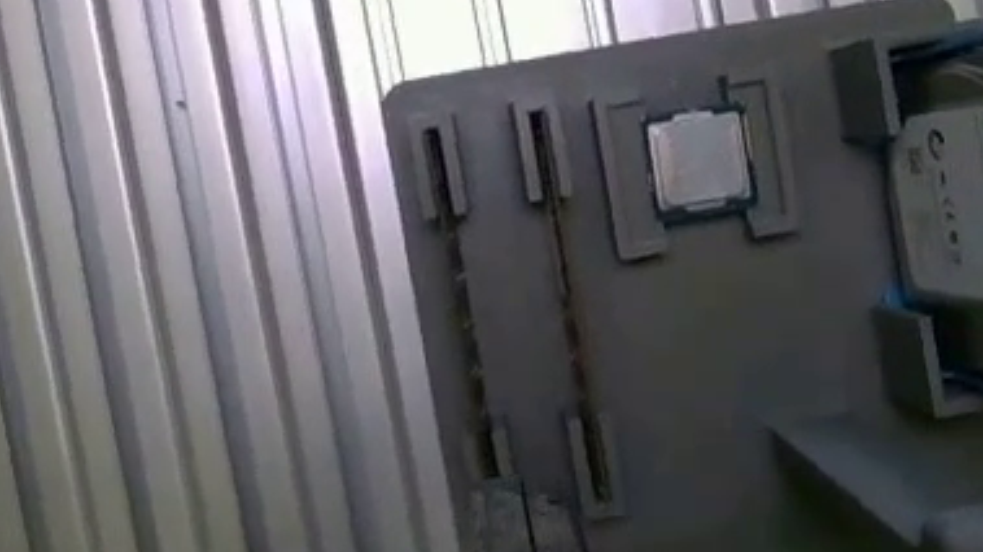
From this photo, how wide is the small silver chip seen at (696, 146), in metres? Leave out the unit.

0.034

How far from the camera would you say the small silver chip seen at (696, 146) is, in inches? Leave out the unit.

13.8

